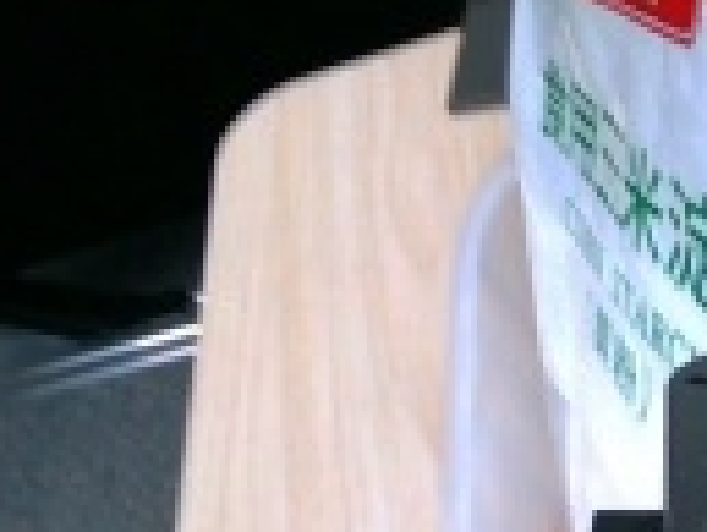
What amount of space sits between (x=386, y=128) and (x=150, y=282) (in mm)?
996

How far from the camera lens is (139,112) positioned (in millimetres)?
1009

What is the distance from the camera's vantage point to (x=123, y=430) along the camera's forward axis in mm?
1256

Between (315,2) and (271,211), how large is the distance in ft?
1.930

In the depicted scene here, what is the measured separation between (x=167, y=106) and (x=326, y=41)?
0.148m

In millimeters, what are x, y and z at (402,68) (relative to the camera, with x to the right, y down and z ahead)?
(15, -56, 354)

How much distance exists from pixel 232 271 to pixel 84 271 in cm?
100.8

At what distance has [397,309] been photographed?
30.1 cm

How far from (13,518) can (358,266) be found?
3.330ft

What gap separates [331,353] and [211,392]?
3.2 cm

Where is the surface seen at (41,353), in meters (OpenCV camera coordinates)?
(-0.314, 0.095, 1.365)

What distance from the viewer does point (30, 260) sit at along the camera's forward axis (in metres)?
1.169

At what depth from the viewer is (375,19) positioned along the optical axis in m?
0.910

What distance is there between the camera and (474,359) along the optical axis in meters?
0.160

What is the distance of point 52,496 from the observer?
1.244 m

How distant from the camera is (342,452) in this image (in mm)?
282

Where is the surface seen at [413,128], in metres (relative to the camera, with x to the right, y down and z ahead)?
(0.018, -0.038, 0.339)

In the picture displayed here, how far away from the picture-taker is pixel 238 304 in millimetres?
327
